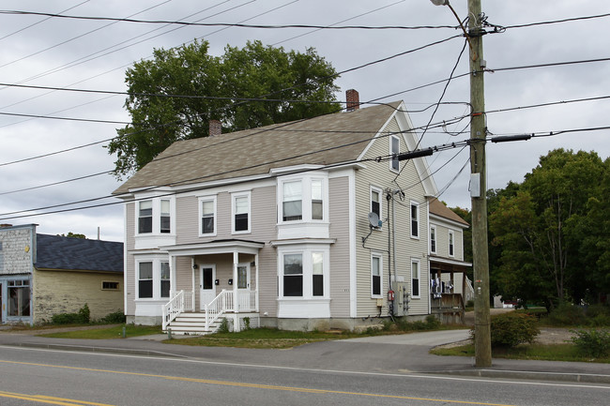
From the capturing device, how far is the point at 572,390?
11211 mm

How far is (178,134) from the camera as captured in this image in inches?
1828

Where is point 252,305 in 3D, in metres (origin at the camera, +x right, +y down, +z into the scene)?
(-2.23, 4.39, 26.17)

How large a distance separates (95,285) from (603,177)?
2845 cm

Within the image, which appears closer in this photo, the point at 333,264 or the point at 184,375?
the point at 184,375

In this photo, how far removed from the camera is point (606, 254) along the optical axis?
29.1 metres

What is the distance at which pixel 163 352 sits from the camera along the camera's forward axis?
1909 cm

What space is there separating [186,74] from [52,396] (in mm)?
36407

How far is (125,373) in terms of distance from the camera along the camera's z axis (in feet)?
44.7

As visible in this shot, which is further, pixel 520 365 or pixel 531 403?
pixel 520 365

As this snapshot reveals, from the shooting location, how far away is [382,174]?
27531 mm

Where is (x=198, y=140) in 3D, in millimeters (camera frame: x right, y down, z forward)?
(-6049, -3571, 34656)

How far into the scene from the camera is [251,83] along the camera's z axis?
143 feet

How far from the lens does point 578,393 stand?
10.8 meters

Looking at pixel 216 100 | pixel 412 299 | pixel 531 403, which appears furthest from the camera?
pixel 216 100

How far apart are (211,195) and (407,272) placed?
10.1 m

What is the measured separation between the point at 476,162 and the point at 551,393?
6042 mm

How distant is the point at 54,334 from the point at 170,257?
228 inches

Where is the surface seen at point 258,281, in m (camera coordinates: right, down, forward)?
(-2.01, 3.41, 26.39)

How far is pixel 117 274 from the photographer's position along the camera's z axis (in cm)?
3722

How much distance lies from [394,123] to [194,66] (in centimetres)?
2139

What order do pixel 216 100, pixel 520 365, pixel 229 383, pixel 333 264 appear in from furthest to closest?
1. pixel 216 100
2. pixel 333 264
3. pixel 520 365
4. pixel 229 383

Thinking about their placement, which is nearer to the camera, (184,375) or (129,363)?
(184,375)
